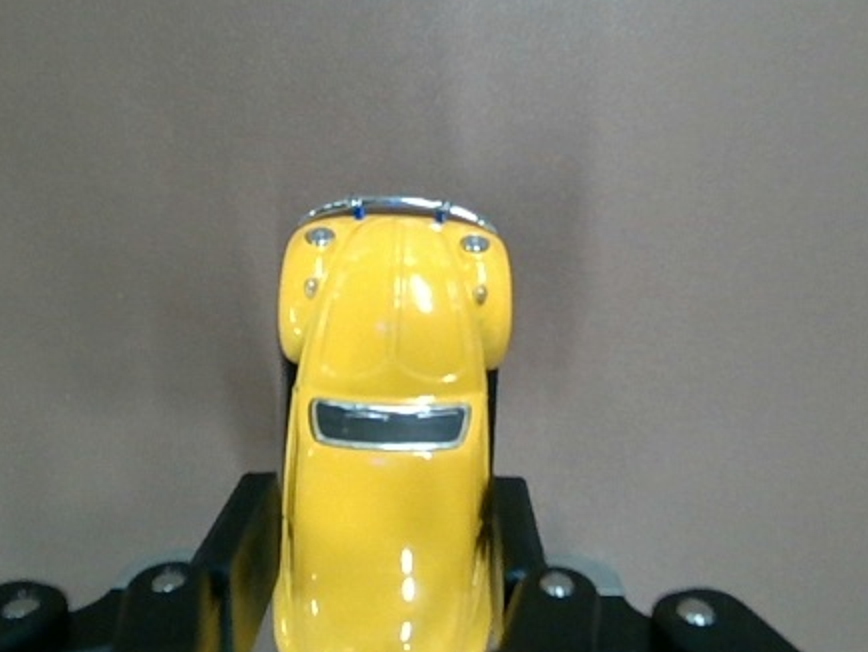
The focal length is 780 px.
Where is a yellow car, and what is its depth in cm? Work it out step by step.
Location: (395, 313)
Endpoints: (284, 454), (490, 457)
Size in pixels = √((490 − 284)² + (457 − 454)²) = 206 px
Physical size ≈ 3.9 cm
Distance from the camera = focal length × physical size ÷ size in pixels = 780 × 3.9 ÷ 206 = 14.8 cm
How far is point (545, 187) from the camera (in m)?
0.175
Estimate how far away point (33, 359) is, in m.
0.172
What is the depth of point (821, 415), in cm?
18.2
